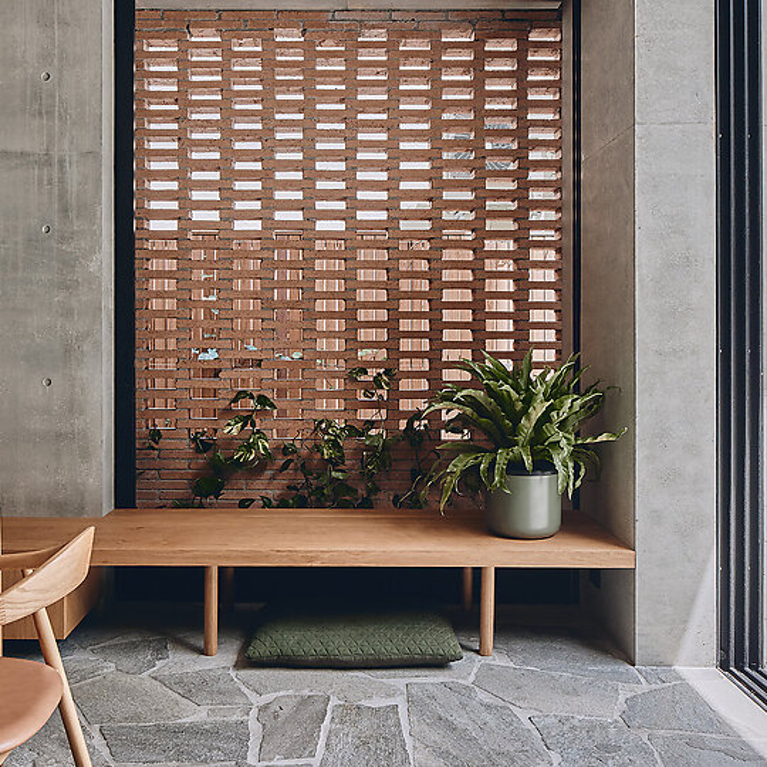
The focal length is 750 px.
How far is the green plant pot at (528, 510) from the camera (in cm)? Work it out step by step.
Endpoints: (485, 505), (561, 505)
Actual span ~ 29.8 cm
Span in pixels = 561 - 485 = 76 px
Distance = focal length * actual span / span in pixels = 750 * 29.8 / 76 = 294.1 cm
